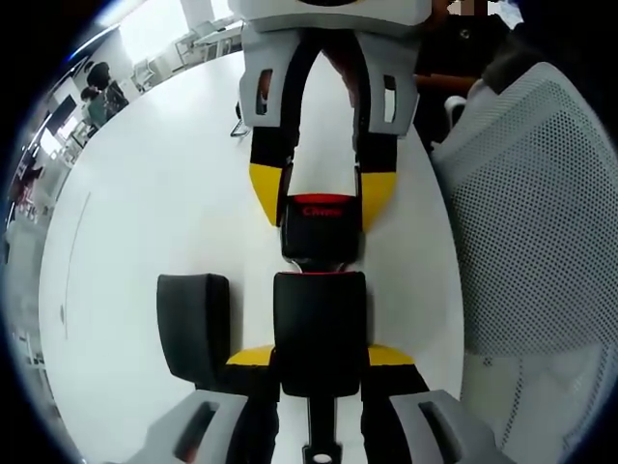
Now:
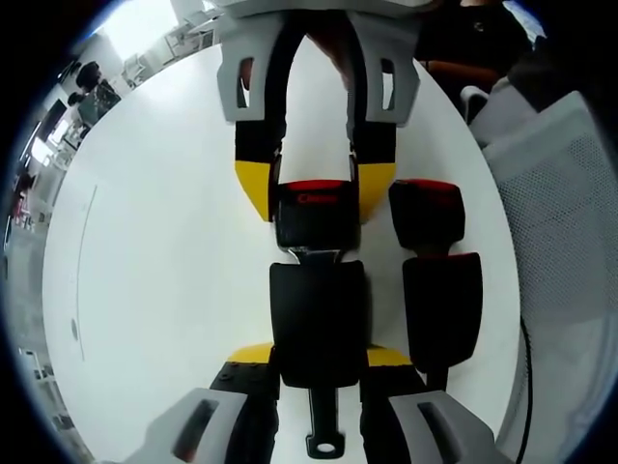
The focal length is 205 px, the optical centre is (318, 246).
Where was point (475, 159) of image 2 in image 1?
[415, 166]
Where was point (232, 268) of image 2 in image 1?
[160, 269]
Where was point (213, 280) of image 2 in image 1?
[148, 278]
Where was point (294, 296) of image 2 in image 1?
moved
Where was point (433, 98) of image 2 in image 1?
hidden
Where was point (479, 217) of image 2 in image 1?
[404, 230]
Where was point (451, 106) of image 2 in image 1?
hidden
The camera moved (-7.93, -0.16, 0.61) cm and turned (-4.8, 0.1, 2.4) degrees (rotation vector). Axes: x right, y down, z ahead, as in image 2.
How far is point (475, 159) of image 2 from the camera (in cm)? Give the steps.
In image 1: (415, 166)
Lens distortion: too large to triangulate
Estimated depth ≈ 15.7 cm
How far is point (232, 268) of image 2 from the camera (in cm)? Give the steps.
In image 1: (160, 269)
Lens distortion: too large to triangulate
Estimated depth ≈ 13.8 cm
